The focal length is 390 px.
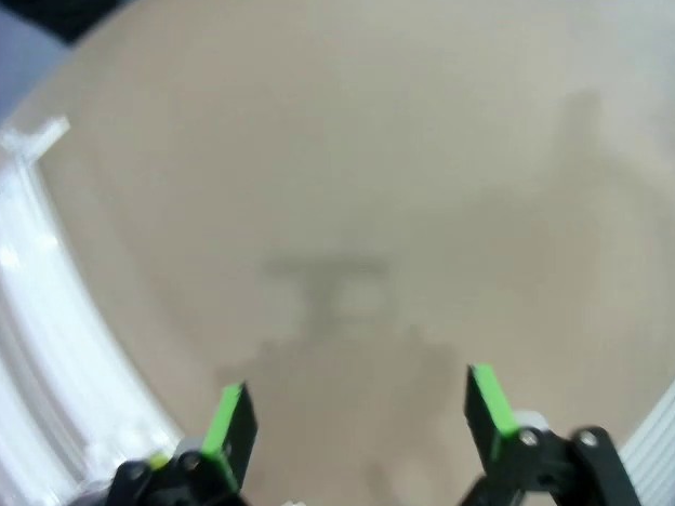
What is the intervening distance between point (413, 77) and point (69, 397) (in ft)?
1.160

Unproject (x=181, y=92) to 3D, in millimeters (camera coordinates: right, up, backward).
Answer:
(-120, 123, -269)

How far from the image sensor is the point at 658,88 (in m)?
0.285

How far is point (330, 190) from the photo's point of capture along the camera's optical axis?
0.263m

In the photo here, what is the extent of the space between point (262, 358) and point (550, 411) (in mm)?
219

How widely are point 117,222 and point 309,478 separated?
0.229 m

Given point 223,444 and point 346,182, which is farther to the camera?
point 346,182

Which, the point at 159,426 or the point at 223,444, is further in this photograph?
the point at 159,426

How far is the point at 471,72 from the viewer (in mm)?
276

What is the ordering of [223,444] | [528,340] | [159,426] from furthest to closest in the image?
[528,340] → [159,426] → [223,444]

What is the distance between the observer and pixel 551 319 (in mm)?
260

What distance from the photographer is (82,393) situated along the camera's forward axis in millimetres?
231

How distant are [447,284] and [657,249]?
8.41 inches

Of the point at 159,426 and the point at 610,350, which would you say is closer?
the point at 159,426

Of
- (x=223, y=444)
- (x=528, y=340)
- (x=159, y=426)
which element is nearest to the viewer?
(x=223, y=444)

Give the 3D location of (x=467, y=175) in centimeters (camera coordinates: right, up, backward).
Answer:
(9.3, 5.6, -26.7)

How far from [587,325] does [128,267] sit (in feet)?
1.142

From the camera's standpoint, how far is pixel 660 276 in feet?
0.878

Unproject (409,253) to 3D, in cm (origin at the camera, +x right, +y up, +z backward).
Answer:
(4.8, 0.0, -26.0)

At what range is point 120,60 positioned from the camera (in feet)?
0.895

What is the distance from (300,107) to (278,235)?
0.308 feet

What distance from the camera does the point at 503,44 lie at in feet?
0.918

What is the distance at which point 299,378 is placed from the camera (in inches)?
9.82
